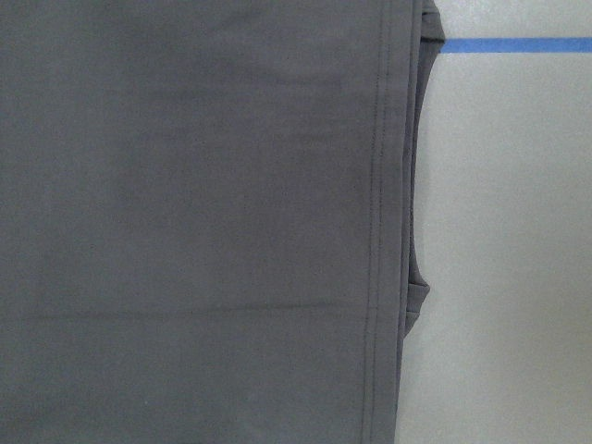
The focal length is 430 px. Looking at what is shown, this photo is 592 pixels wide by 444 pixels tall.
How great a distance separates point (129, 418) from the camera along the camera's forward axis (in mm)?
305

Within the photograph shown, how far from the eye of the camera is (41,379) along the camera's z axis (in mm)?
312

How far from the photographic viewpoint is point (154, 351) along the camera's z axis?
30.5cm

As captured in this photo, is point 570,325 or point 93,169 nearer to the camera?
point 570,325

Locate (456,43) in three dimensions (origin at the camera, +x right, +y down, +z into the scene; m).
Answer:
(0.108, -0.121, 0.291)

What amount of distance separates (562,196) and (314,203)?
0.541ft

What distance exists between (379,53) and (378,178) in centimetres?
8.6

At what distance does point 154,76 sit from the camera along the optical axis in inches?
12.15

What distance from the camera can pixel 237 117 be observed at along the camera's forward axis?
30.3cm

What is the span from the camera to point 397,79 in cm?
29.2

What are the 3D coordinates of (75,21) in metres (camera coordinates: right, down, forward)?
(-0.164, -0.147, 0.315)

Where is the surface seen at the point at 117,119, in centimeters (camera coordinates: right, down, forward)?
(-13.1, -7.3, 31.1)

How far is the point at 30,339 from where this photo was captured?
314 mm

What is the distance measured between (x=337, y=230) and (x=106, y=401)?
0.675 ft

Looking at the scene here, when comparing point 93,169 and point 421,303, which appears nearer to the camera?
point 421,303

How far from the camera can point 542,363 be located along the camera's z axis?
0.926 feet

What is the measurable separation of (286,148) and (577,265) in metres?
0.209

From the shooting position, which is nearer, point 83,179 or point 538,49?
point 538,49

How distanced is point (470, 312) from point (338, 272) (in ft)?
0.302

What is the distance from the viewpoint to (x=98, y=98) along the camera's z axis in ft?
1.024

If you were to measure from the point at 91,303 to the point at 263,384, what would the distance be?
0.450ft
